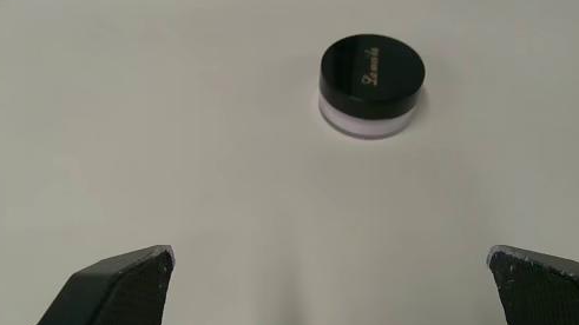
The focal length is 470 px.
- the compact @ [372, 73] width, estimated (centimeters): 4.8
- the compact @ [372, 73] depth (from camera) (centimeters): 23.3
